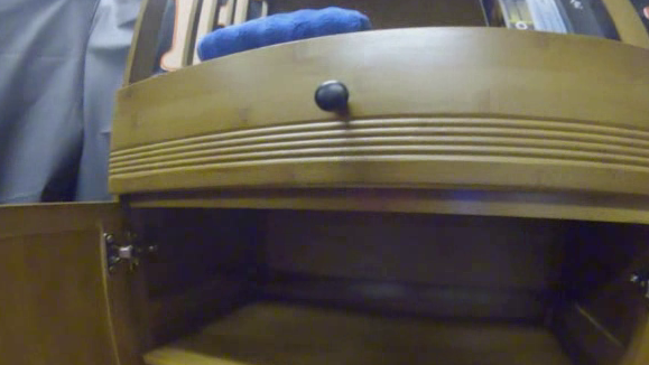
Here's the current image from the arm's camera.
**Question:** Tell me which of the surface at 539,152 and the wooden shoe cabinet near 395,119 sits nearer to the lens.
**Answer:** the surface at 539,152

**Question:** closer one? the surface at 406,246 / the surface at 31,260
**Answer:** the surface at 31,260

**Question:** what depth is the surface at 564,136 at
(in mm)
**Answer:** 199mm

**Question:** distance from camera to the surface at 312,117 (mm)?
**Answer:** 275mm

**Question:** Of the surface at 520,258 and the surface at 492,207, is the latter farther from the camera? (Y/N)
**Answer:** N

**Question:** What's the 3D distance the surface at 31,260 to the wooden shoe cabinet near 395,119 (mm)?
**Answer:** 357mm

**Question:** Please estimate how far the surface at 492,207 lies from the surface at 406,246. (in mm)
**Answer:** 385mm

